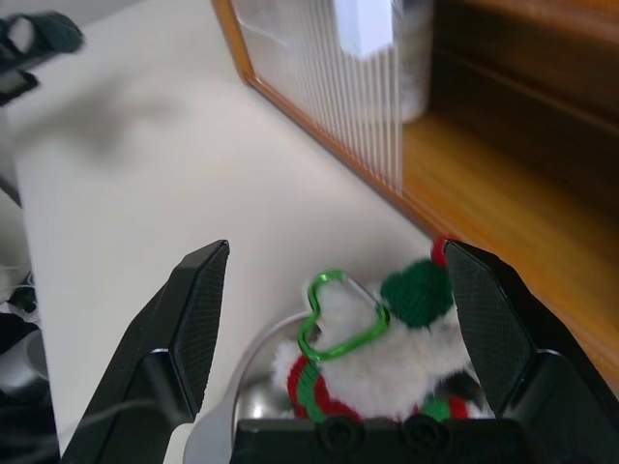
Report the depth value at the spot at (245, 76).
About 44.0cm.
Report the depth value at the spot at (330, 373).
About 16.7cm.
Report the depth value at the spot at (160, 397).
About 7.0cm.
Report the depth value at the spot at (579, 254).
About 22.1cm.
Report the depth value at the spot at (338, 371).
About 16.5cm.
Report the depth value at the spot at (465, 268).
About 9.7cm.
